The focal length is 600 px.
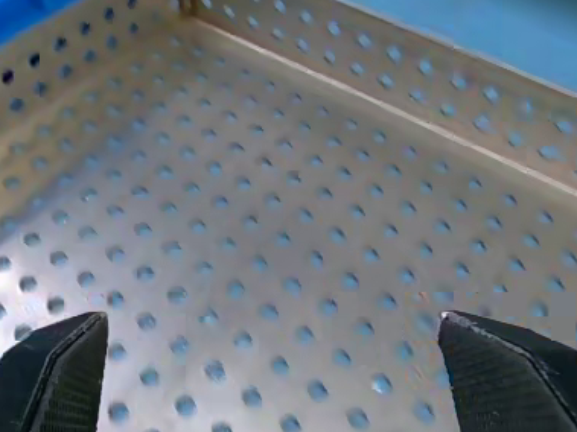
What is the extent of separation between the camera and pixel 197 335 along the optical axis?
20.2 centimetres

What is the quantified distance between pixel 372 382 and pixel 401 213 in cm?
7.7

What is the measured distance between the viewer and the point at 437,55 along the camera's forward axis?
0.862ft

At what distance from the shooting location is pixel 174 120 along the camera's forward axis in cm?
27.0

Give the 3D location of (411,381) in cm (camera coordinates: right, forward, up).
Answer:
(4.1, 20.0, -5.5)

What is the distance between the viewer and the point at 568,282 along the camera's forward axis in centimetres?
23.5

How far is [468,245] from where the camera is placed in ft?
0.793

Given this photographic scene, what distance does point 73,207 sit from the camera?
23.2 cm

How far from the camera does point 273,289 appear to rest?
21.8cm

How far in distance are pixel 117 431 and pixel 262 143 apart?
0.141 m

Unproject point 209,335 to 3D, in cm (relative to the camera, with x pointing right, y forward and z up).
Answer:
(-2.7, 20.3, -4.2)

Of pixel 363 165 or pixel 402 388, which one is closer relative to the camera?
pixel 402 388

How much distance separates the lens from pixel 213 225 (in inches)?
9.24

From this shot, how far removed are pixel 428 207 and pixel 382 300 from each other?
52mm

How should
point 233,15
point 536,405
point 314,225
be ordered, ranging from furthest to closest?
point 233,15
point 314,225
point 536,405

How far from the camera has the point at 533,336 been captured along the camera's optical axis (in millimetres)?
88

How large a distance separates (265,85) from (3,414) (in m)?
0.244

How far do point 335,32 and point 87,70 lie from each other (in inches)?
4.57

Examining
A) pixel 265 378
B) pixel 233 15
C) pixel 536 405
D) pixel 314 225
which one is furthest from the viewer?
pixel 233 15

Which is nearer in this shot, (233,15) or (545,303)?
(545,303)

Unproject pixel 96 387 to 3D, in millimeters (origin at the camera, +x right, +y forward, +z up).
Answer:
(-30, 89, -27)

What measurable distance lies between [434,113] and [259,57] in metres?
0.089

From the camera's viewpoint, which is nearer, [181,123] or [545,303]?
[545,303]
